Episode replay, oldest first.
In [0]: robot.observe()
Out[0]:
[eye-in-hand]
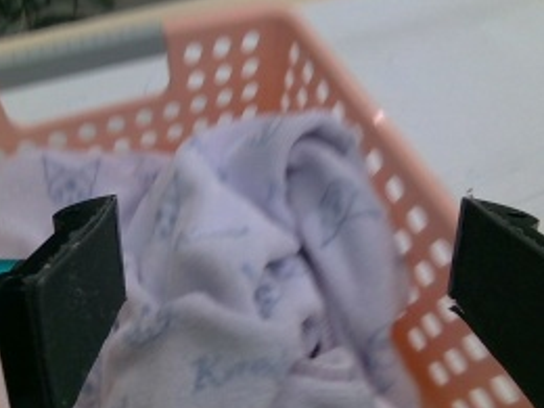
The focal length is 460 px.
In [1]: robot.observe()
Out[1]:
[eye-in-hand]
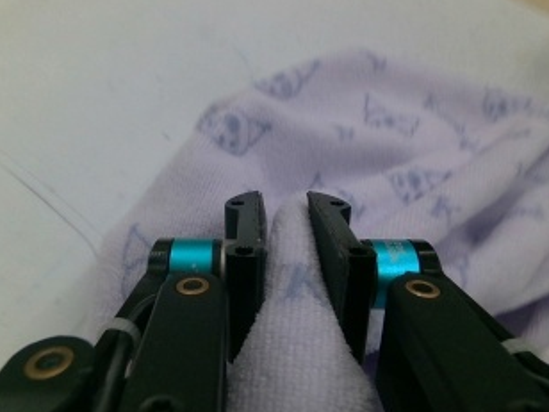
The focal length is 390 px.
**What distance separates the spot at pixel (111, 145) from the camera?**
179 mm.

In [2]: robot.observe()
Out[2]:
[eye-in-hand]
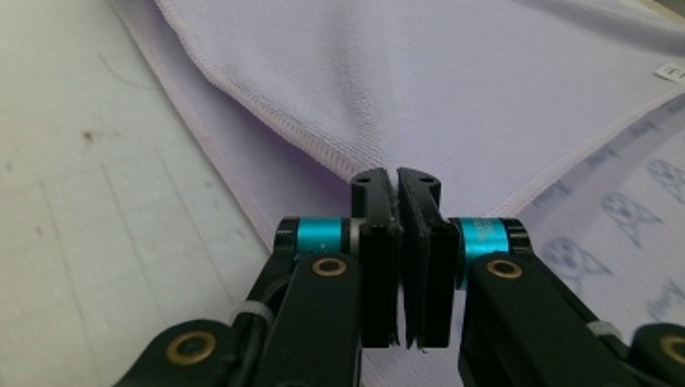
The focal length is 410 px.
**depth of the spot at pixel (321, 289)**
66 mm.

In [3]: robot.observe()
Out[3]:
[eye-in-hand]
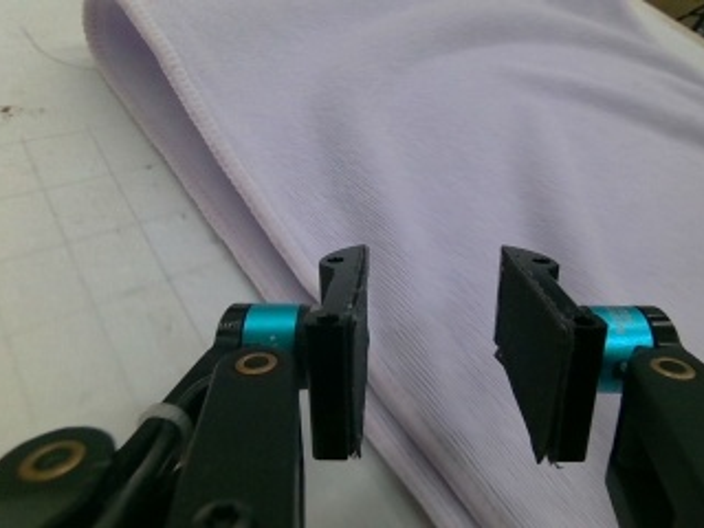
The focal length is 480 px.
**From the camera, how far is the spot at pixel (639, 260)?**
186 mm.

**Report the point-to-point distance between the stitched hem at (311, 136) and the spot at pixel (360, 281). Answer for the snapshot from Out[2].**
84 mm.

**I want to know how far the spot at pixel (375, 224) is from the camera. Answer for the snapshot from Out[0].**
178 mm.

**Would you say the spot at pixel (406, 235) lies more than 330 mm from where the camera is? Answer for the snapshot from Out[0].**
No.

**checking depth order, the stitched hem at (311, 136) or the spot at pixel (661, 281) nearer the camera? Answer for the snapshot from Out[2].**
The stitched hem at (311, 136).

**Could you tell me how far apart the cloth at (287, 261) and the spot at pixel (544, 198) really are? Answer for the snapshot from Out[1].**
130 mm.

